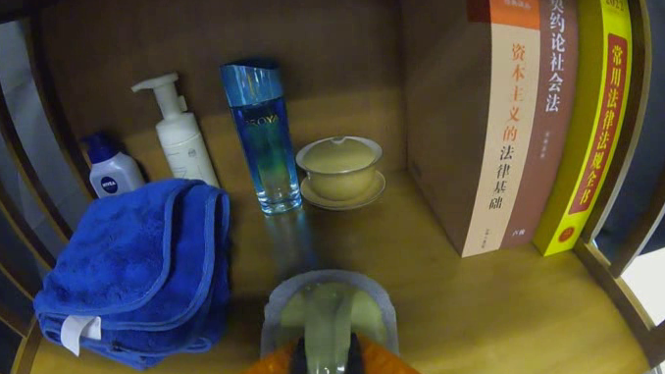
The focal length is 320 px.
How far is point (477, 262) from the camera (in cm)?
26.3
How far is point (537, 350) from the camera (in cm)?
17.9
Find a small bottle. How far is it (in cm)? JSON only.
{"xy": [112, 167], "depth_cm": 31.8}
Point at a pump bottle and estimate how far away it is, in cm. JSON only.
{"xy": [179, 133], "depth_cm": 31.2}
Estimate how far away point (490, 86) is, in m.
0.165
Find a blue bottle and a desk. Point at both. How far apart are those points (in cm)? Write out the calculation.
Blue bottle: pixel (264, 137), depth ~ 30.5 cm
Desk: pixel (506, 321), depth ~ 20.7 cm
Difference across the image ~ 27.0 cm
Depth difference = 30.5 - 20.7 = 9.8 cm
Distance = sqrt(difference across the image**2 + depth difference**2) = sqrt(27.0**2 + 9.8**2) = 28.7 cm
